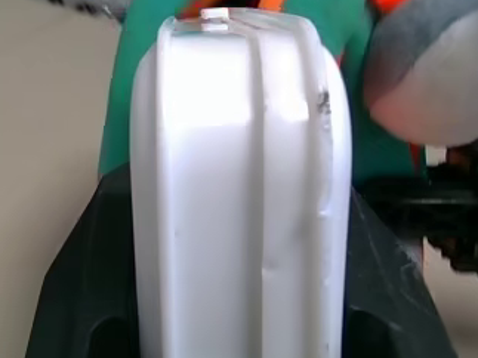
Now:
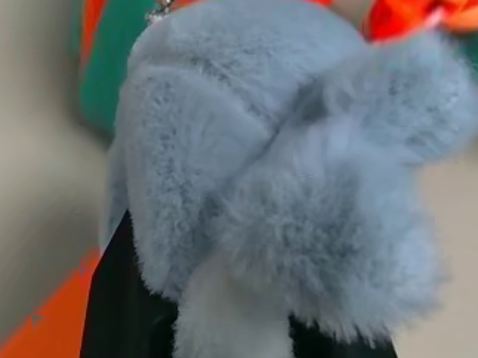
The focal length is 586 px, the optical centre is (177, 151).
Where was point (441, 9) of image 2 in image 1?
hidden
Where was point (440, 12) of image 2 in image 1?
hidden
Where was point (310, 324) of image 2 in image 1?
on the gripper
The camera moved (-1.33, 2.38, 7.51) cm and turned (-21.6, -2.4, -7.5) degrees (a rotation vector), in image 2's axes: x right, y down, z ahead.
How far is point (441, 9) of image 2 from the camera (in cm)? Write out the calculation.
Match in image 1: hidden, so can't triangulate
Estimated depth ≈ 21.3 cm
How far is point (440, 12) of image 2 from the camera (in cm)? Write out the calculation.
Match in image 1: hidden, so can't triangulate
Estimated depth ≈ 21.3 cm
